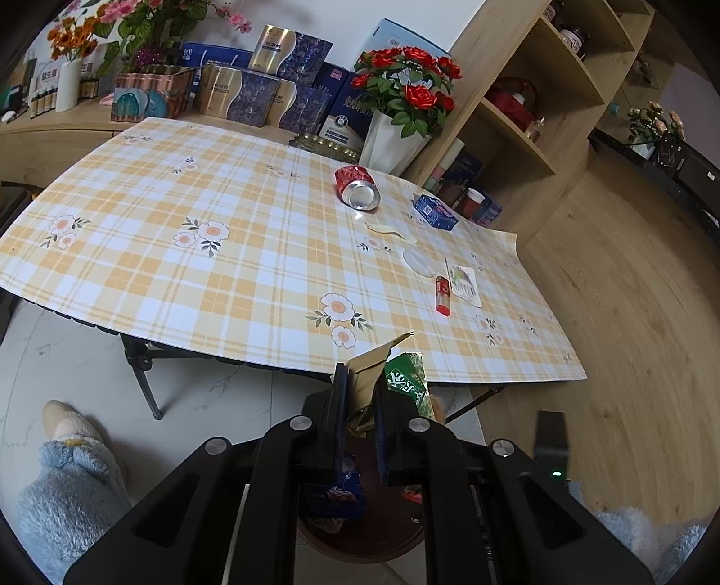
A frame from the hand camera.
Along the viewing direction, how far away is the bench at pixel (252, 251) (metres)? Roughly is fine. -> 0.30 m
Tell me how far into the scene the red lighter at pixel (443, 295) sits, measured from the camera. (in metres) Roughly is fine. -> 0.41 m
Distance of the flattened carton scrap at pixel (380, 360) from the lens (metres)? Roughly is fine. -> 0.12 m
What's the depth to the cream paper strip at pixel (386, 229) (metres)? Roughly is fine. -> 0.48 m
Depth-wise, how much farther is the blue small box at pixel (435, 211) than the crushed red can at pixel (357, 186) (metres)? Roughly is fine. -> 0.16 m
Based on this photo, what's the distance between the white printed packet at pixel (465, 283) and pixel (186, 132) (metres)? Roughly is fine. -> 0.65 m
